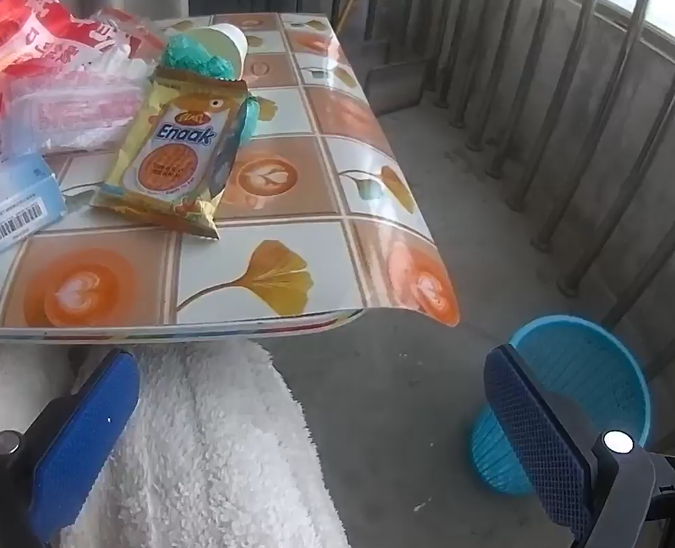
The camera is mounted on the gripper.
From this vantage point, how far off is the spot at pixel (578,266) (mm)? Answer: 815 mm
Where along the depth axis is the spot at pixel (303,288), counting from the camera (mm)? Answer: 216 mm
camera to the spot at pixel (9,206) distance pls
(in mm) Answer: 189 mm
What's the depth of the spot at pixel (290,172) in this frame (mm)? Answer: 281 mm
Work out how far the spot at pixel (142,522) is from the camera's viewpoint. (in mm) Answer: 172 mm
